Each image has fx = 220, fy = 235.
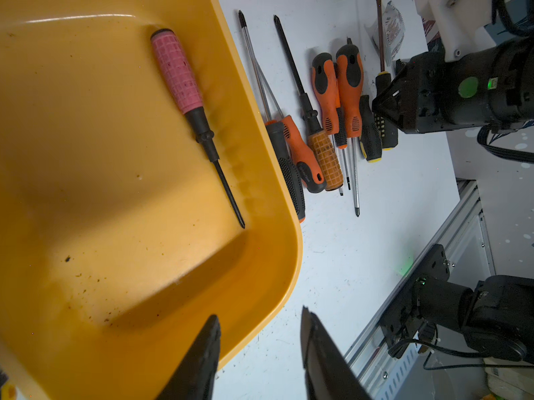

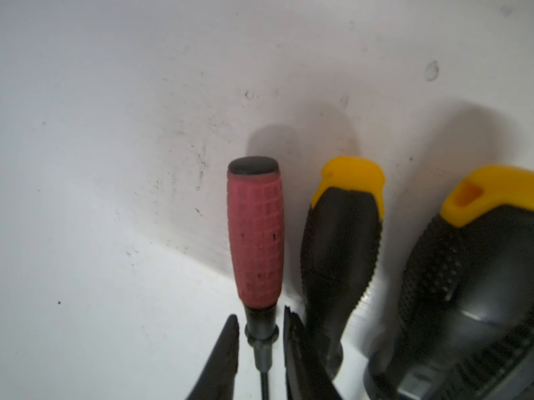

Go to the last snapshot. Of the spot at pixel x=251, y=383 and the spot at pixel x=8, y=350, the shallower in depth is the spot at pixel x=251, y=383.
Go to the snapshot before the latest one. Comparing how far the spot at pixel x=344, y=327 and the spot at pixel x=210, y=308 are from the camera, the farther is the spot at pixel x=344, y=327.
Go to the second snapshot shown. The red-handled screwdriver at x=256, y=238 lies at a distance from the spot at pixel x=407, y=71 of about 73 millimetres.
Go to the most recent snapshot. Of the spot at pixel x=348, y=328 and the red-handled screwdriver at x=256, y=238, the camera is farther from the spot at pixel x=348, y=328.
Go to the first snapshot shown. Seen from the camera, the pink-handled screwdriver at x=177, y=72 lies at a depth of 165 millimetres.
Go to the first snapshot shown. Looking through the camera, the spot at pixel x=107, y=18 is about 156 millimetres away.
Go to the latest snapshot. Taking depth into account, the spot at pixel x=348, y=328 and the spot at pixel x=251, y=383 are 65 millimetres apart.
